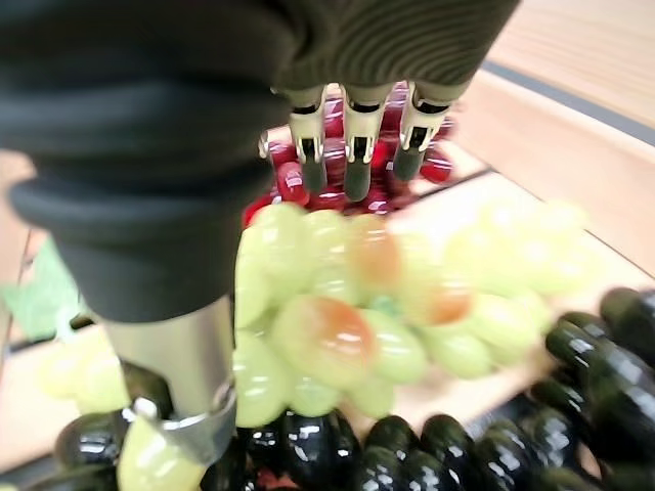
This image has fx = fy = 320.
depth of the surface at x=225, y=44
4.3 cm
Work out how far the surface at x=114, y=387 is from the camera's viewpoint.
12.2 cm
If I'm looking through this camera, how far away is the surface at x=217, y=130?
4.8 cm
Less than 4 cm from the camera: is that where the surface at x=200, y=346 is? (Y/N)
N
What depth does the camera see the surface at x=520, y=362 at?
15.8 cm
